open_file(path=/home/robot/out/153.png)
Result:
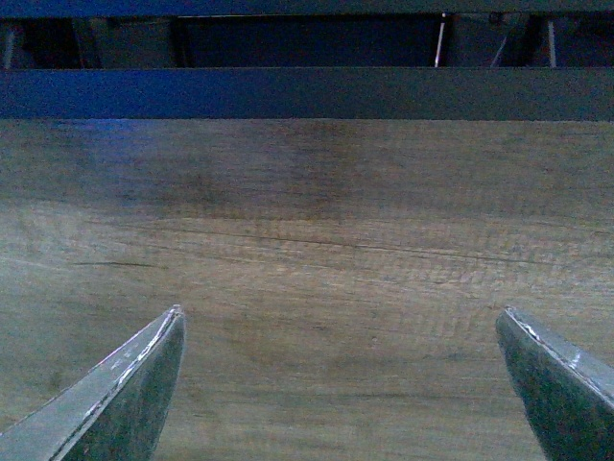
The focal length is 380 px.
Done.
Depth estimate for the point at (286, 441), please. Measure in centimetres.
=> 38 centimetres
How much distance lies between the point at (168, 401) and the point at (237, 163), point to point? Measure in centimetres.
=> 17 centimetres
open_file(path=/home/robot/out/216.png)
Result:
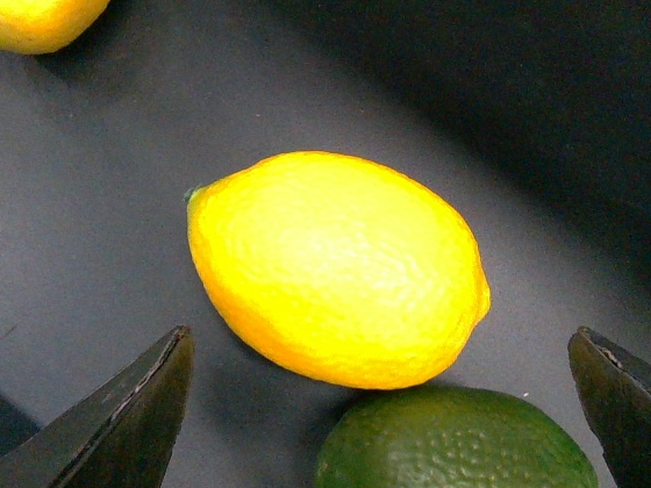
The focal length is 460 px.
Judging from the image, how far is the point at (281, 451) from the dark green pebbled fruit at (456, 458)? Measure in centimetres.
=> 7 centimetres
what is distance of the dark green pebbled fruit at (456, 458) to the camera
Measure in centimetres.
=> 12 centimetres
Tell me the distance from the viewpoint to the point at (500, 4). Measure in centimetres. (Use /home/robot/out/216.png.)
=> 19 centimetres
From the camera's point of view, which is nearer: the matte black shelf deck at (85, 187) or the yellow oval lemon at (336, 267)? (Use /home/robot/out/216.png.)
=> the yellow oval lemon
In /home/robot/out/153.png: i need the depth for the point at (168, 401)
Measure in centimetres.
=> 9 centimetres
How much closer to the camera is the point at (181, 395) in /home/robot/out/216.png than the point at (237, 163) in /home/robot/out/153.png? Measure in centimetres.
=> 15 centimetres
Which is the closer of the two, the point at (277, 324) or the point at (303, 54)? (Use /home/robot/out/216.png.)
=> the point at (277, 324)
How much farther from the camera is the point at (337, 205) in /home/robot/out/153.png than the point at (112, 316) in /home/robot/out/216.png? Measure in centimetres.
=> 8 centimetres
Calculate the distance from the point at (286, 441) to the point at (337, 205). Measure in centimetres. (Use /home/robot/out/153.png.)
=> 26 centimetres
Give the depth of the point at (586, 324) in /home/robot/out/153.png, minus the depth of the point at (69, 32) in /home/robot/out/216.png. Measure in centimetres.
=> 11 centimetres
